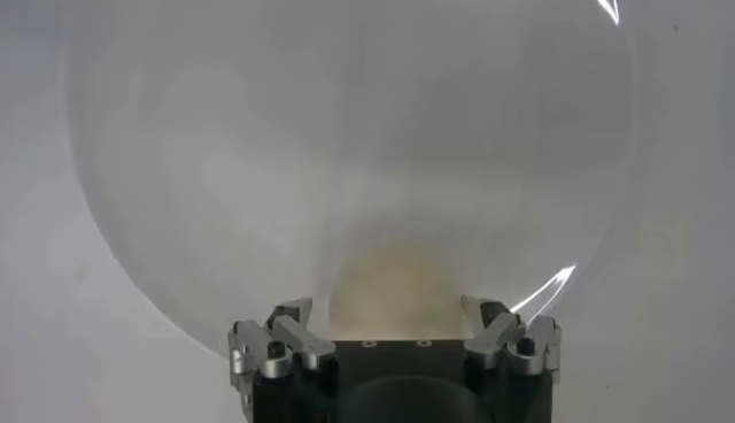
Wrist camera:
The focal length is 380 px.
**Estimate how far from the lens the spot at pixel (219, 86) is.**
about 0.207 metres

**distance from camera to the spot at pixel (608, 284)?**
about 0.256 metres

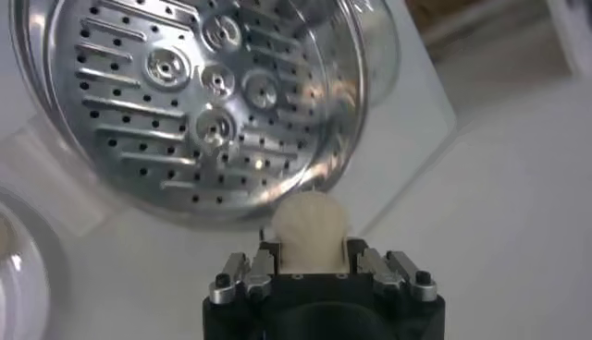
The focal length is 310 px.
**Estimate how far from the lens the spot at pixel (258, 103) is.**
about 0.339 metres

**distance from camera to the spot at pixel (66, 302)?**
about 0.354 metres

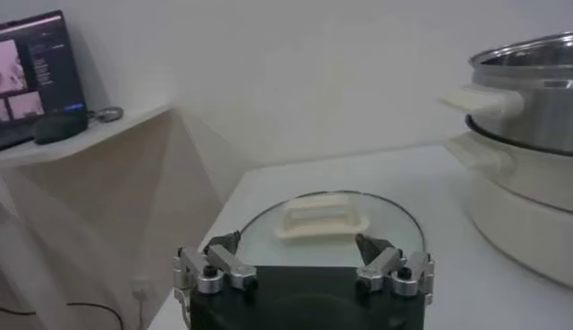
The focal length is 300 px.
**Estimate how far from the lens the spot at pixel (343, 178) is.**
about 0.614 metres

**distance from camera to the spot at pixel (215, 226)?**
about 0.550 metres

